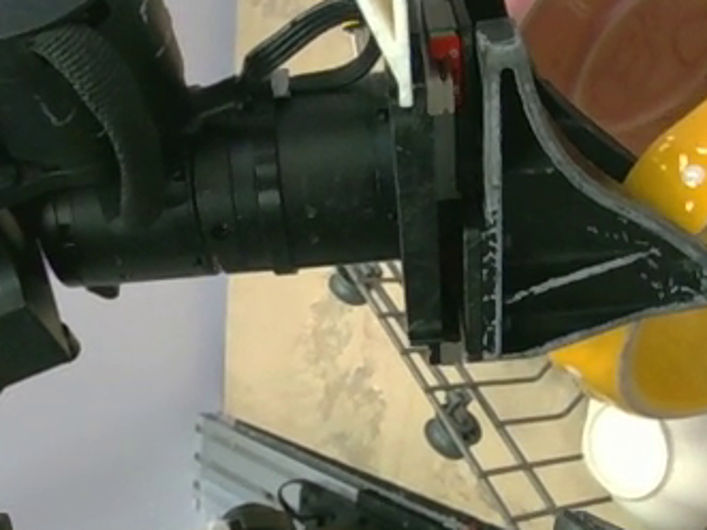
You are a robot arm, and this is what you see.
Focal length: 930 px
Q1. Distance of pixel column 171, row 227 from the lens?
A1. About 25.9 centimeters.

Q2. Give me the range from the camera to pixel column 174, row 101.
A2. About 23.8 centimeters.

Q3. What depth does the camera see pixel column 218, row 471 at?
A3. About 91.2 centimeters.

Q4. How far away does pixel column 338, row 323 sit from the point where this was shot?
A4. About 76.4 centimeters.

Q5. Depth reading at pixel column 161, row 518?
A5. About 92.0 centimeters.

